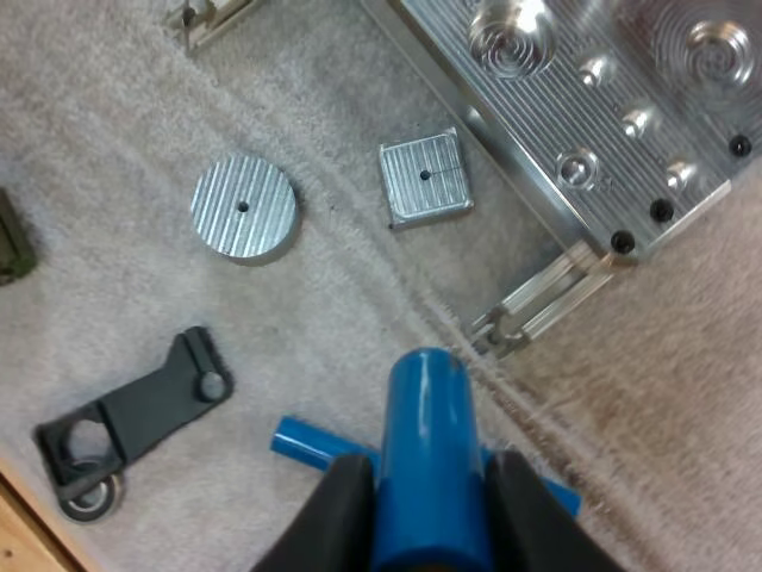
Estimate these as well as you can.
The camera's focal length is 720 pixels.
**If this photo were rotated a quarter turn clockwise, would the square grey block located at (424, 173) end up above or below the round grooved disc?**
below

**Which fits the blank to make this true, farther from or closer to: 'the blue cylinder located at (430, 501) is ___ the camera than the round grooved disc'?**
closer to

**To make 'the round grooved disc is ___ the camera than the blue cylinder located at (430, 501)' true, which would you put in the blank, closer to or farther from?**
farther from

**Tapping the round grooved disc on its left side as the camera sees it: will that move the round grooved disc away from the blue cylinder located at (430, 501)?**
no

**If the robot turns its camera a little to the right, does the black bracket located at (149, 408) move toward the middle of the view?**
no

**Is the black bracket's pixel column index in the image lower than the blue cylinder located at (430, 501)'s?**
yes

